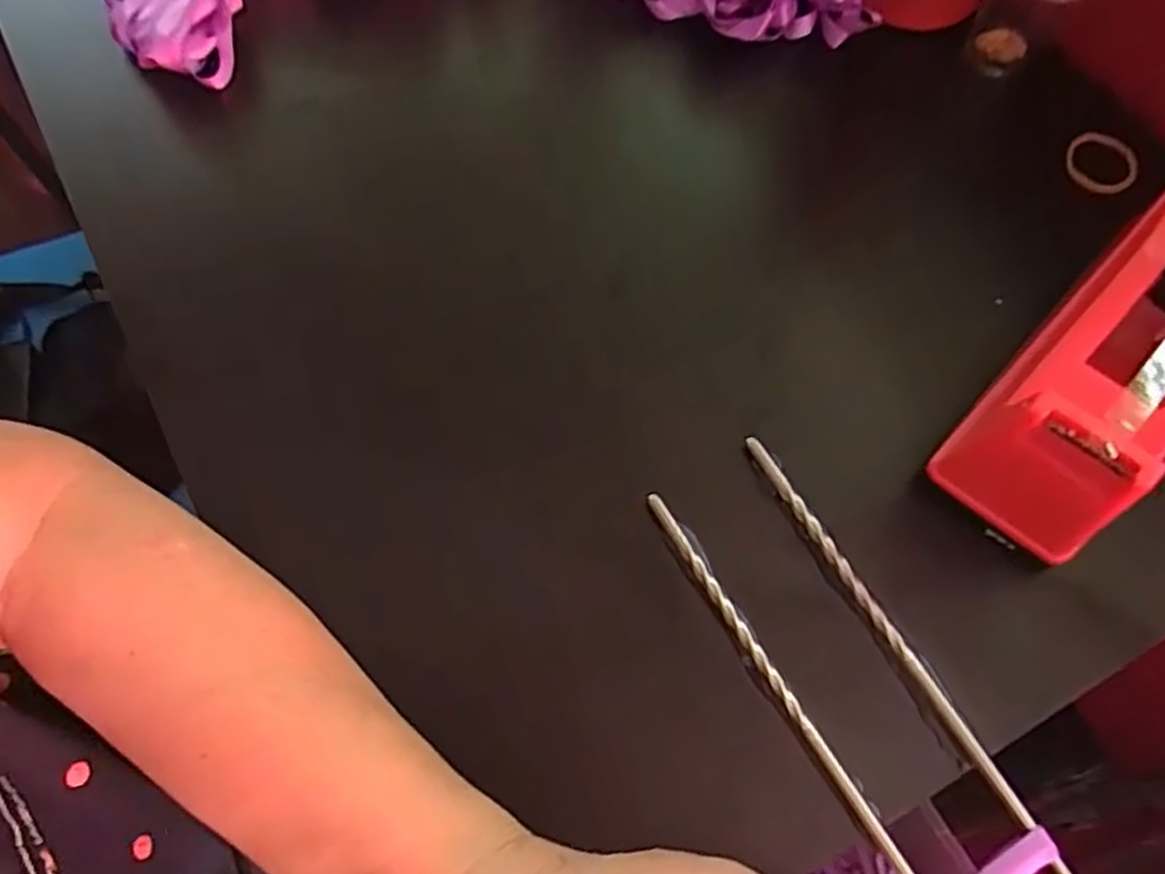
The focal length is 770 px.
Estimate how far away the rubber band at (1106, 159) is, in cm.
38.5
